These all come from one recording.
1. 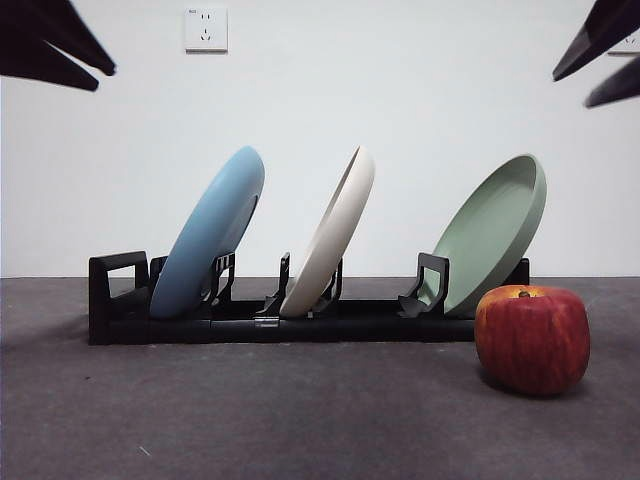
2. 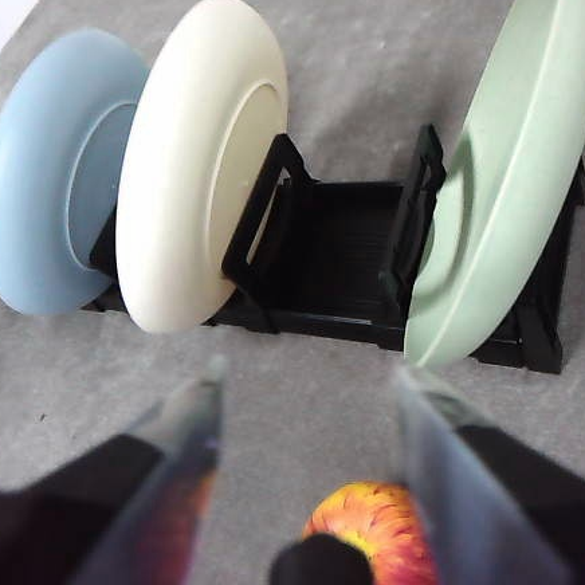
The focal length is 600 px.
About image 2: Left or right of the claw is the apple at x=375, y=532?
right
